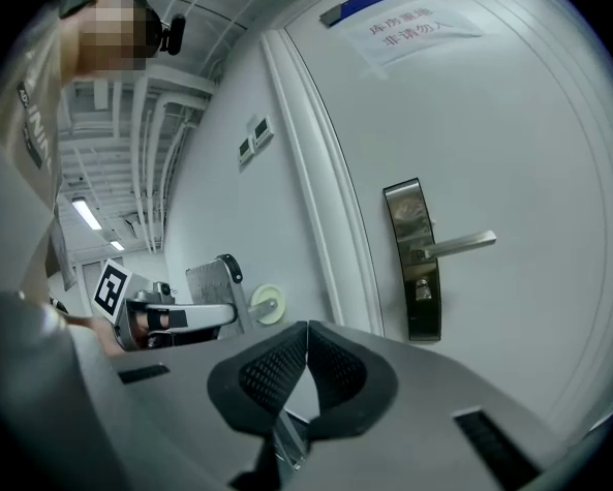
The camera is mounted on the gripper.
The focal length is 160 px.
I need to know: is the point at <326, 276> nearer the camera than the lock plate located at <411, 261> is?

No

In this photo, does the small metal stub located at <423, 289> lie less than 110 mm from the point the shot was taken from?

No

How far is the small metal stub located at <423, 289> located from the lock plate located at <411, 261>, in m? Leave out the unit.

0.062

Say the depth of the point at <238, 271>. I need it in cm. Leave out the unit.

35.5

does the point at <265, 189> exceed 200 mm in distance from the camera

Yes

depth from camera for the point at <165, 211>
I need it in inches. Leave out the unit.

91.2

